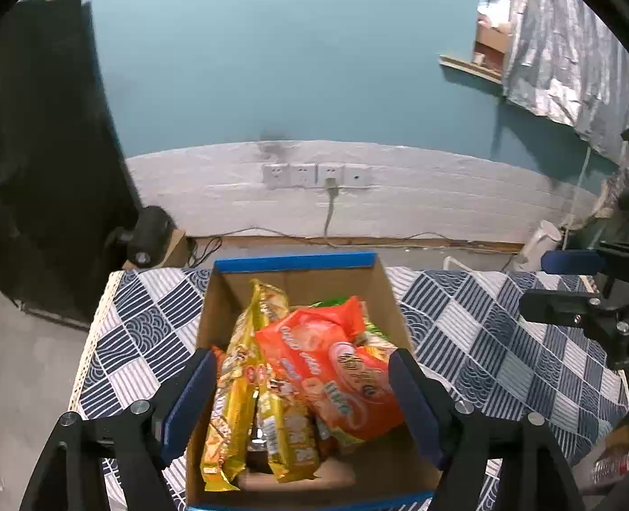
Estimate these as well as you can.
Input: Which is farther away in this picture, the spot at pixel (172, 285) or the spot at pixel (107, 390)?
Output: The spot at pixel (172, 285)
Input: Which is farther away in this picture, the spot at pixel (111, 188) or the spot at pixel (269, 359)?
Output: The spot at pixel (111, 188)
Input: Which is farther away in this picture, the spot at pixel (351, 304) or the spot at pixel (380, 112)?
Output: The spot at pixel (380, 112)
Input: How far apart are the spot at pixel (111, 188) and the spot at pixel (351, 304) in real space, point to point in cm?
Output: 89.0 centimeters
Input: Based on this photo, what's the distance between the spot at pixel (172, 285) and the spot at pixel (380, 112) in cm?
Output: 69.6 centimeters
Input: depth from camera for the spot at pixel (411, 102)
Measure in cm.
Output: 67.4 centimeters
Input: Please compute the straight-line distance between the spot at pixel (269, 359) and the spot at pixel (411, 102). Measure in cm.
Output: 77.1 centimeters
